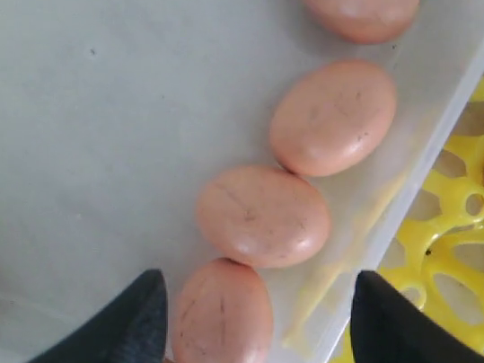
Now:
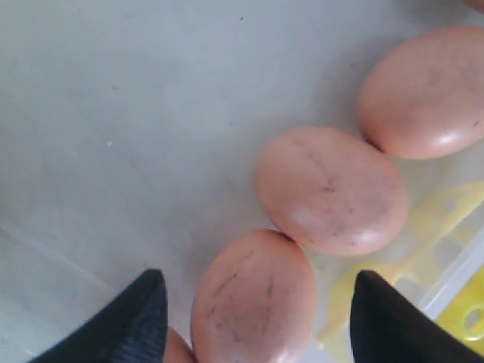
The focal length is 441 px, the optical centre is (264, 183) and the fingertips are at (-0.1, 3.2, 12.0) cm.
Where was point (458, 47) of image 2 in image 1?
[329, 82]
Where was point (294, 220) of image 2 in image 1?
[231, 247]
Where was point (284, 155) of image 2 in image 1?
[211, 198]
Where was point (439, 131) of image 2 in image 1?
[331, 151]
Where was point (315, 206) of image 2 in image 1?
[242, 233]
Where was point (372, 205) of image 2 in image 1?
[288, 222]
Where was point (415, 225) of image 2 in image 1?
[351, 224]
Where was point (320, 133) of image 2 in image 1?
[239, 173]
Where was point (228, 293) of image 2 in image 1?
[190, 318]
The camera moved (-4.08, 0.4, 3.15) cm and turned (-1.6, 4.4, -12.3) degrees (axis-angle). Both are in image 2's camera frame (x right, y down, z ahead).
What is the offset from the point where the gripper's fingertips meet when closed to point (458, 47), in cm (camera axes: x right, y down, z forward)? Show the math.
Same point in image 1: (329, 82)
Lens distortion: small
Without the rotation = (329, 82) rotated by (1.6, -4.4, 12.3) degrees = (316, 83)
Parallax in x = 316 - 458 = -142 px
Pixels from centre = 316 - 264 = 52 px
Depth = (focal length × move right - pixels from centre × move ahead) / parallax = (441 × (-4.08) - 52 × 3.15) / (-142) = (-1799.28 - 163.8) / (-142) = -1963.08 / (-142) = 13.8 cm
Right of the camera = (x - centre x) × depth / focal length = (458 - 264) × 13.8 / 441 = 6.1 cm
Down from the camera = (y - centre y) × depth / focal length = (47 - 183) × 13.8 / 441 = -4.3 cm
Offset = (right, down, depth) - fingertips = (6.1, -4.3, 13.8) - (-0.1, 3.2, 12.0) = (6.2, -7.5, 1.8) cm
Would the fingertips close on that exact spot? no
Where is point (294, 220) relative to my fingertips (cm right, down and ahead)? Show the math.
Same point in image 1: (231, 247)
Lens distortion: small
Without the rotation = (231, 247) rotated by (1.6, -4.4, 12.3) degrees = (185, 223)
Parallax in x = 185 - 294 = -109 px
Pixels from centre = 185 - 264 = -79 px
Depth = (focal length × move right - pixels from centre × move ahead) / parallax = (441 × (-4.08) - (-79) × 3.15) / (-109) = (-1799.28 - (-248.85)) / (-109) = -1550.43 / (-109) = 14.2 cm
Right of the camera = (x - centre x) × depth / focal length = (294 - 264) × 14.2 / 441 = 1.0 cm
Down from the camera = (y - centre y) × depth / focal length = (220 - 183) × 14.2 / 441 = 1.2 cm
Offset = (right, down, depth) - fingertips = (1.0, 1.2, 14.2) - (-0.1, 3.2, 12.0) = (1.1, -2.0, 2.2) cm
Would the fingertips close on that exact spot? no
